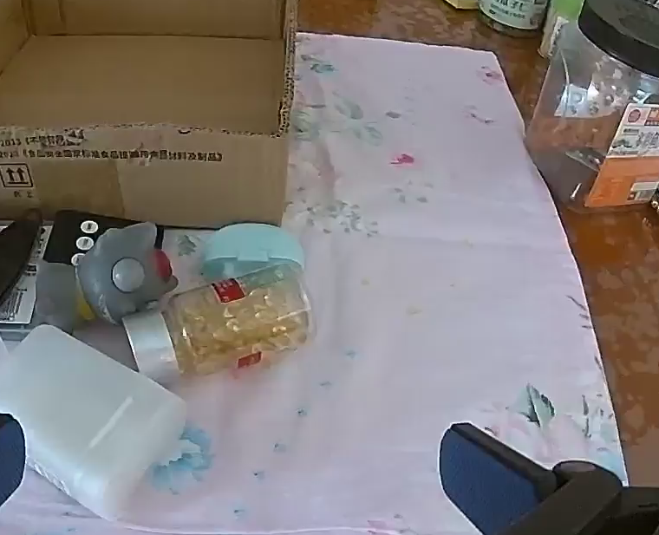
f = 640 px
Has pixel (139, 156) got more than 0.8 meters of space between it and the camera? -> Nope.
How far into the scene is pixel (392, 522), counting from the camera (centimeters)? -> 29.2 centimeters or so.
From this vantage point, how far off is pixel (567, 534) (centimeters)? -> Roughly 7.2 centimeters from the viewpoint.
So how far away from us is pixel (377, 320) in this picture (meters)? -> It's 0.373 meters away.
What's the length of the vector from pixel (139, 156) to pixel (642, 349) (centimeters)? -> My estimate is 33.5 centimeters.
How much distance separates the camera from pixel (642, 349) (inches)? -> That's 15.1 inches.
